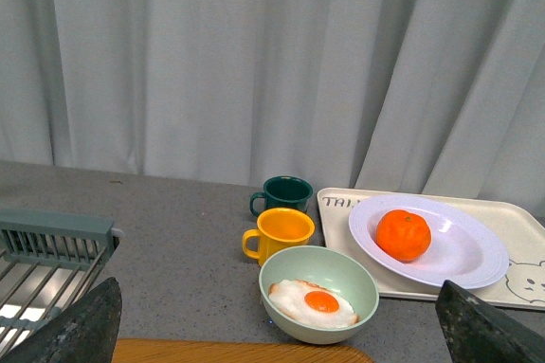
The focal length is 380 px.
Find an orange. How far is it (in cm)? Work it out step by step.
Pixel: (404, 235)
Endpoints: (392, 257), (414, 213)
Size in pixels = √((414 - 392)² + (257 - 213)²) = 49 px
True size ≈ 7.2 cm
Depth = focal length · true size / size in pixels = 380 · 7.2 / 49 = 55.8 cm
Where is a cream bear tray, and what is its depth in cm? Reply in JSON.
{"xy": [522, 274], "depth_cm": 54.7}
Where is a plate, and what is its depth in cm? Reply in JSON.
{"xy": [460, 261], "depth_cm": 56.5}
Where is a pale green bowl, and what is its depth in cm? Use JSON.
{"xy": [319, 335], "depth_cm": 38.5}
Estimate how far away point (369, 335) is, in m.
0.439
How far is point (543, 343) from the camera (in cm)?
7.3
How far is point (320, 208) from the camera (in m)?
0.664
